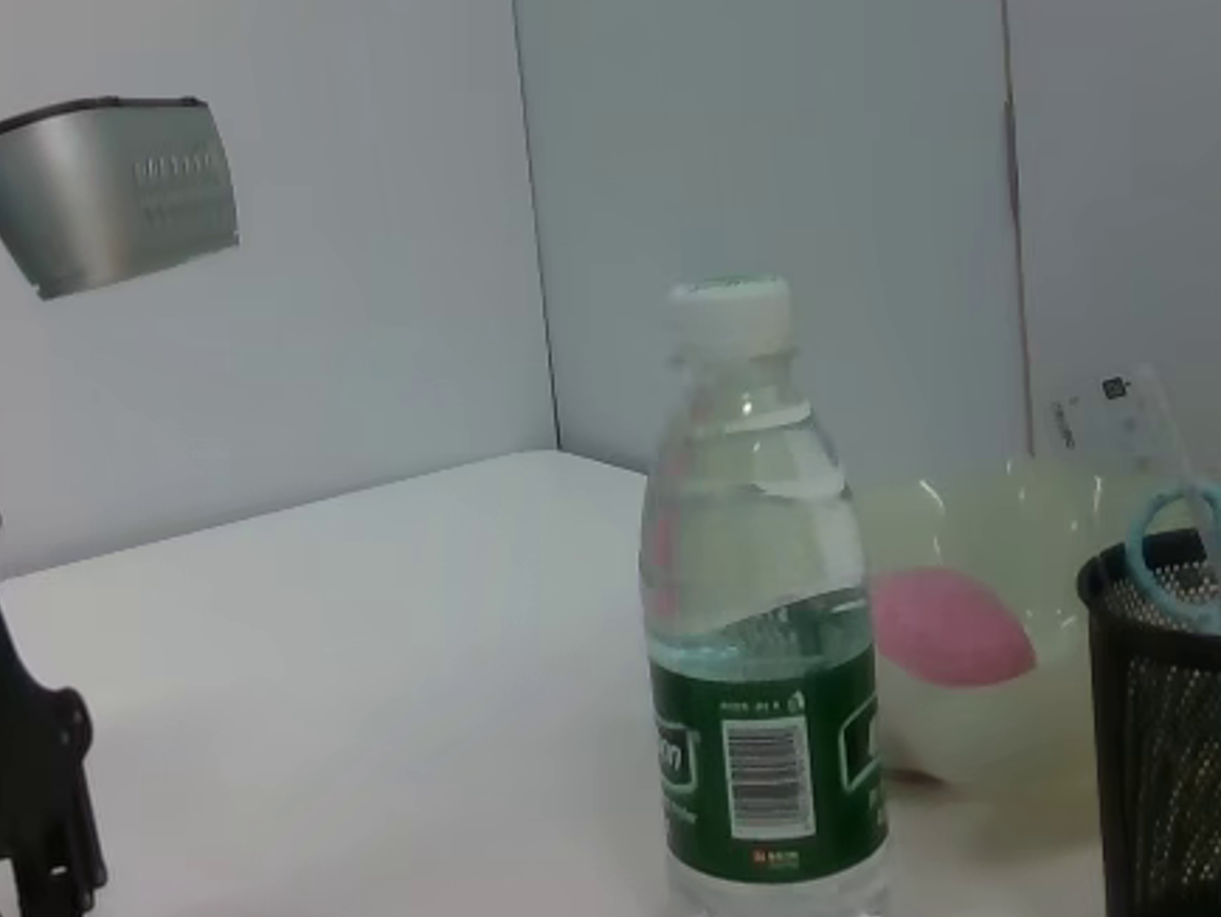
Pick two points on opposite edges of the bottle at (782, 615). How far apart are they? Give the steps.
Physical size ~ 5.7 cm
Endpoints: (645, 627), (867, 608)
Size in pixels = sqrt((867 - 645)**2 + (627 - 608)**2) = 223 px
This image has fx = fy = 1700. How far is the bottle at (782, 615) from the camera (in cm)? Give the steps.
Depth = focal length * physical size / size in pixels = 1700 * 5.7 / 223 = 43.5 cm
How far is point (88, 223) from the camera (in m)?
0.410
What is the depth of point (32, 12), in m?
0.849
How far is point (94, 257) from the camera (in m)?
0.410
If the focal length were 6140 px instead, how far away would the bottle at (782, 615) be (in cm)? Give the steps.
Depth = focal length * physical size / size in pixels = 6140 * 5.7 / 223 = 156.9 cm
